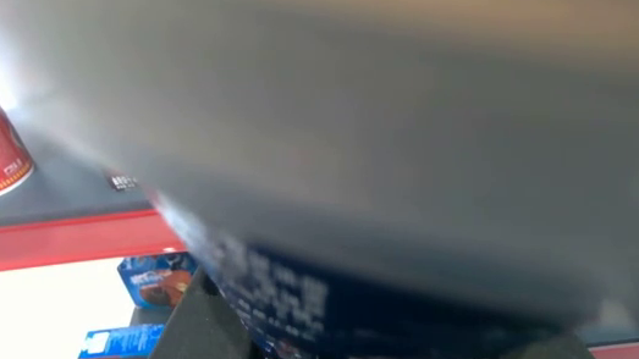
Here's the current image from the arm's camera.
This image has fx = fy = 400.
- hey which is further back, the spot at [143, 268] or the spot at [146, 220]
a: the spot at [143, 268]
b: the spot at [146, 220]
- a
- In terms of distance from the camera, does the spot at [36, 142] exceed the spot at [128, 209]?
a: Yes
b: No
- a
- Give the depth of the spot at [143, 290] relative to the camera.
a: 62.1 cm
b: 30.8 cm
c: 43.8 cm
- a
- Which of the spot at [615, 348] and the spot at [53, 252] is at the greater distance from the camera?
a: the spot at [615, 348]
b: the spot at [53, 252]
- a
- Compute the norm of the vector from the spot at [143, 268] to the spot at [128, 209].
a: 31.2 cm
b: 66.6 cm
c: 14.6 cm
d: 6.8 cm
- a
